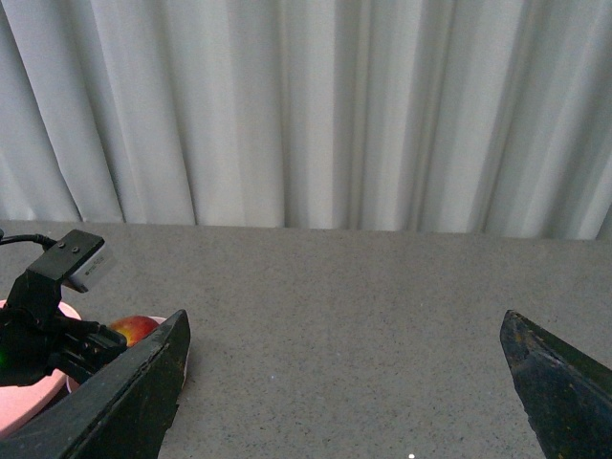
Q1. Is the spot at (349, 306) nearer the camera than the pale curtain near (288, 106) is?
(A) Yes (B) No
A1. (A)

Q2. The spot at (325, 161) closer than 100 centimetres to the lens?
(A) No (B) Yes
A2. (B)

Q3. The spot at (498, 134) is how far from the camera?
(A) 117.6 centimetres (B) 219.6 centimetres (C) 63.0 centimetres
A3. (C)

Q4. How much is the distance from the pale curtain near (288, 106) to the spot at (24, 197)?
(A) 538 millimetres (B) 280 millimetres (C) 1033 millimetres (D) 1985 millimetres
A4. (A)

